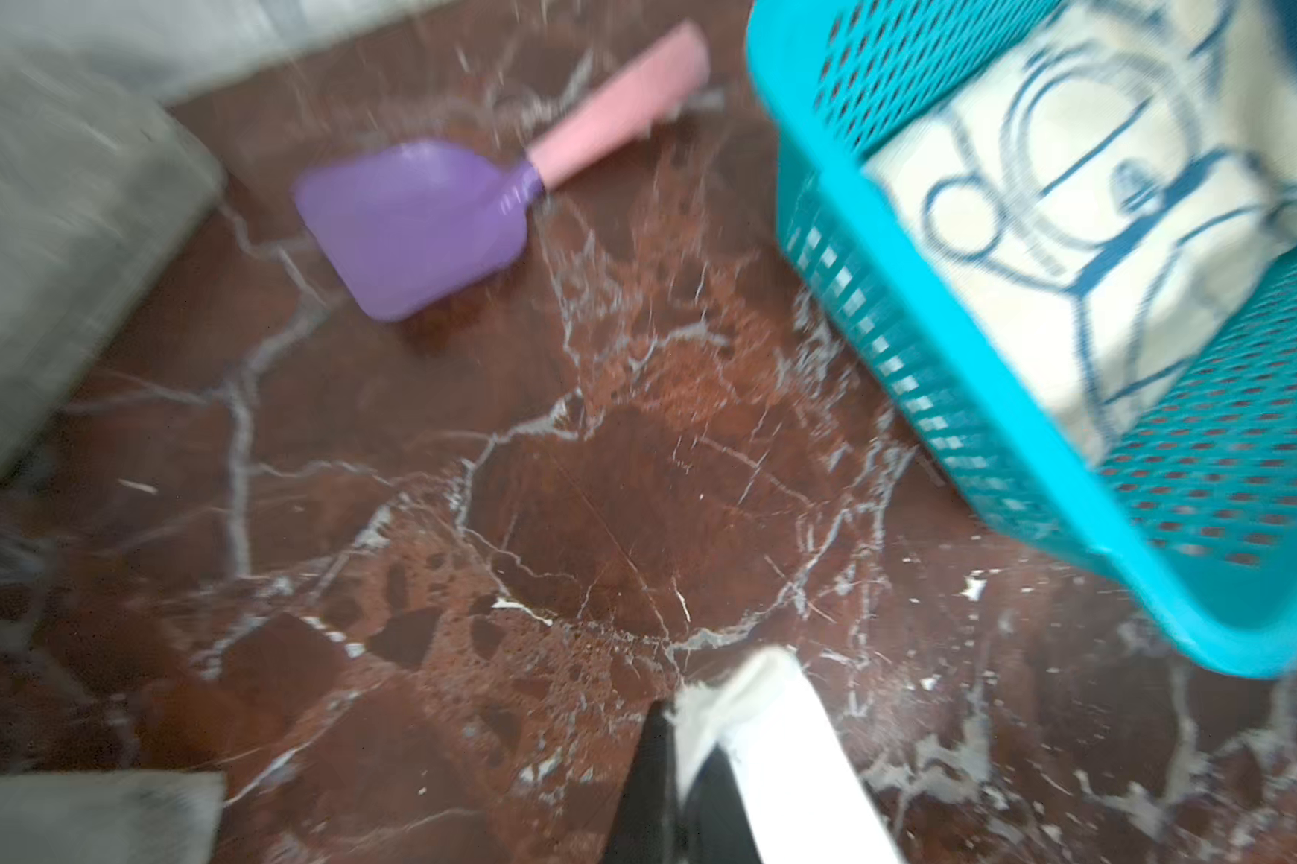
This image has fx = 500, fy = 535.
Input: Would rotating the camera to the right push the grey block located at (94, 178) further from the centre of view?
(A) yes
(B) no
Output: A
Input: Would sliding the grey block located at (94, 178) a little rightward in the image bring it nearer to the pink handle located at (666, 76)?
(A) no
(B) yes
Output: B
